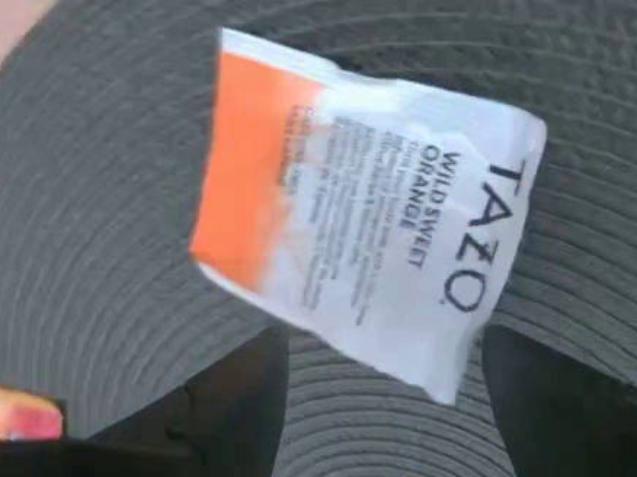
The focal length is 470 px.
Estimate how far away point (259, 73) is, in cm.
10.4
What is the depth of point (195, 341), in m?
0.144
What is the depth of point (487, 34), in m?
0.094
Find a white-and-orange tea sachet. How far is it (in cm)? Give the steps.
Pixel: (365, 218)
Opposite edges: (204, 180), (513, 264)
Size in pixels = √((513 - 204)² + (264 - 180)²) = 320 px
Real size ≈ 7.6 cm
Depth = focal length · real size / size in pixels = 470 · 7.6 / 320 = 11.2 cm
